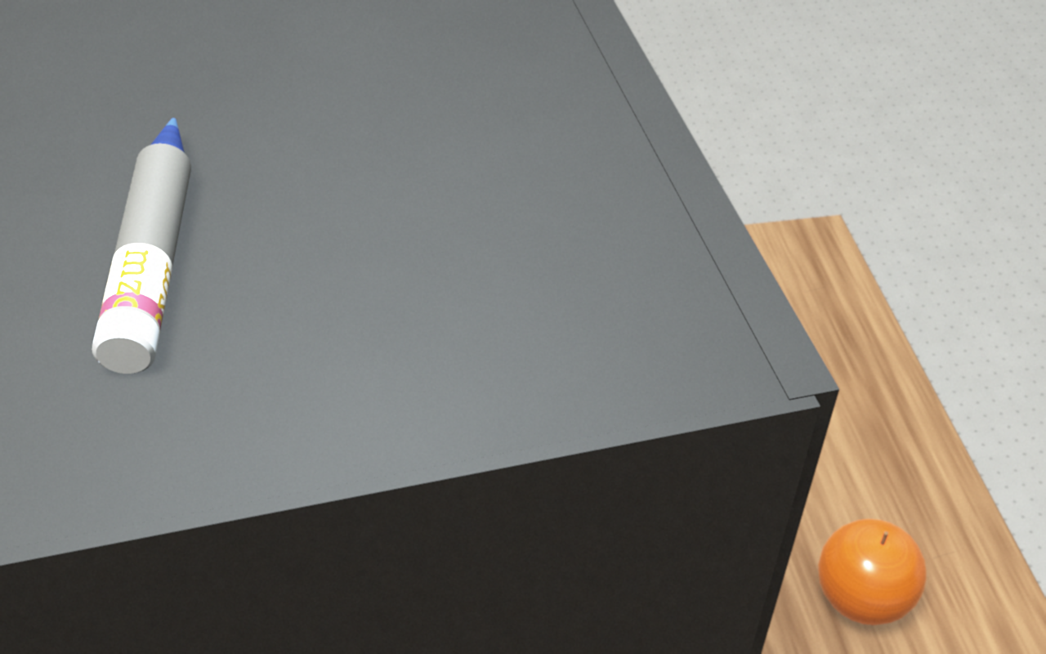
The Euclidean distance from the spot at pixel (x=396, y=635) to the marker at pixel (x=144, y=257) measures 11 cm.
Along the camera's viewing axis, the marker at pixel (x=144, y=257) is 32 cm out.
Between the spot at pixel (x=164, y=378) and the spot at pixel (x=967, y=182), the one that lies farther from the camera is the spot at pixel (x=967, y=182).
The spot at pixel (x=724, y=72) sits 285 cm from the camera.
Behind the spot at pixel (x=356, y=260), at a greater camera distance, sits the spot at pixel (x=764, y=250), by 69 cm.
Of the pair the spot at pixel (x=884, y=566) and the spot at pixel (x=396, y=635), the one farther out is the spot at pixel (x=884, y=566).
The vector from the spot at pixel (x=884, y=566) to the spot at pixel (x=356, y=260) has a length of 51 cm.
